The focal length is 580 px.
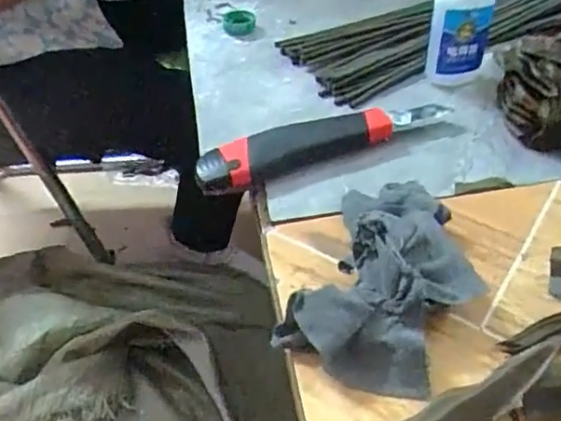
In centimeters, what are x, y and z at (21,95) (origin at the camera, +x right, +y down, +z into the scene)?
(-36.7, -16.4, 82.6)

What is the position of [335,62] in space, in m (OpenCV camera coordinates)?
(0.046, -0.122, 0.479)

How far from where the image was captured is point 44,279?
3.306ft

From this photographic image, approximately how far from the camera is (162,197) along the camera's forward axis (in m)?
1.39

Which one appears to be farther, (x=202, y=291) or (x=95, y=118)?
(x=202, y=291)

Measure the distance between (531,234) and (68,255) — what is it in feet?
2.82

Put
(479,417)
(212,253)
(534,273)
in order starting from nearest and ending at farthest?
1. (479,417)
2. (534,273)
3. (212,253)

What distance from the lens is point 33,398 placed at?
757mm

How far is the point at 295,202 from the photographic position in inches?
15.03

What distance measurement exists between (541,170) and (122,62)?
22.19 inches

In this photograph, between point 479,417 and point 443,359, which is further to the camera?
point 443,359

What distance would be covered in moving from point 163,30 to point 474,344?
2.711 ft

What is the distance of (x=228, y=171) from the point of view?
38.0 centimetres

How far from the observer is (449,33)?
43.2 centimetres

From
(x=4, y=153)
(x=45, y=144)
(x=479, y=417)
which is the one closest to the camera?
(x=479, y=417)

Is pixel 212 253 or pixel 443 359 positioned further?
pixel 212 253

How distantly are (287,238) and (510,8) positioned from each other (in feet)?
1.08

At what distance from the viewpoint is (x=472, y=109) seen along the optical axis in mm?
445

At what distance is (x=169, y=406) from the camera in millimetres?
805

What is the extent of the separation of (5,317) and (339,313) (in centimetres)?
73.1

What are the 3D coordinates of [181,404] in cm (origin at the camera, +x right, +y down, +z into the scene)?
(-14.1, 27.7, 82.8)

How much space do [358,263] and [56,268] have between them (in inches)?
32.54

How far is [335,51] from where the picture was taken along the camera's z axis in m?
0.49
